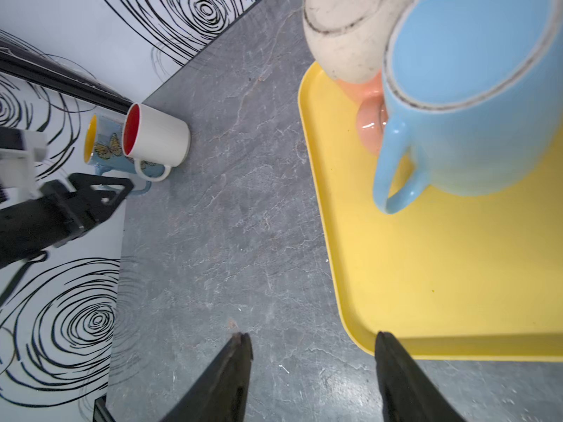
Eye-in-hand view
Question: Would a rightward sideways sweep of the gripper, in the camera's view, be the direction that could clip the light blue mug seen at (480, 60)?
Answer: yes

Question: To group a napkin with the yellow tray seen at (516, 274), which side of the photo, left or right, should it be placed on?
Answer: right

